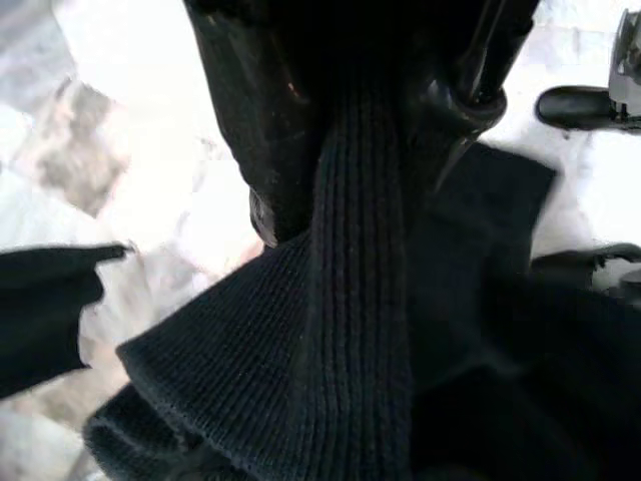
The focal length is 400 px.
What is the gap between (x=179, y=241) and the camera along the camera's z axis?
3.081 feet

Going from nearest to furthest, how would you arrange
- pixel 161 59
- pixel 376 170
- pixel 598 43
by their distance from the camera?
pixel 376 170
pixel 598 43
pixel 161 59

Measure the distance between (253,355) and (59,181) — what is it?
3.868 ft

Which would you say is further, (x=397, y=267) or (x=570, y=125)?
(x=570, y=125)

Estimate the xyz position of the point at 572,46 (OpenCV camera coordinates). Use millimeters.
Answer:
(413, -330, 666)

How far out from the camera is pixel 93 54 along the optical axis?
3.138ft

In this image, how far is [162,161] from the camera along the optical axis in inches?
36.70

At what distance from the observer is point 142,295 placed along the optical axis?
982mm

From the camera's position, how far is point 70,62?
0.978m

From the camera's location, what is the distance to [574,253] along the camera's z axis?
697 mm

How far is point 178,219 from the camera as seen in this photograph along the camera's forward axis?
3.068ft

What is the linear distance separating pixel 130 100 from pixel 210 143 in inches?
9.22

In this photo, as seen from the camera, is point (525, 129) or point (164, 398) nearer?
point (164, 398)

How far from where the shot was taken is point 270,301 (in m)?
0.072

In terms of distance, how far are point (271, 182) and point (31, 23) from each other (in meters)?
1.288

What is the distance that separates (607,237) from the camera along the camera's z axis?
68.8 cm

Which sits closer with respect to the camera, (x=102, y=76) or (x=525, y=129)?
(x=525, y=129)

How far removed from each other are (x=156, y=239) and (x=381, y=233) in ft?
3.231

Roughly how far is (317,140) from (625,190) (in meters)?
0.797

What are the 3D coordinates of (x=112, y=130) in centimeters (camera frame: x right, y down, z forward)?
(-49.9, -27.7, 96.3)

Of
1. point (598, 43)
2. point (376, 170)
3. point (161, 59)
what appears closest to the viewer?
point (376, 170)

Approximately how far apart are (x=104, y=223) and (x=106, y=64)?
1.237 ft

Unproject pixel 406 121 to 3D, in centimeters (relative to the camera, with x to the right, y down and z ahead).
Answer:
(1.3, -1.9, 6.0)
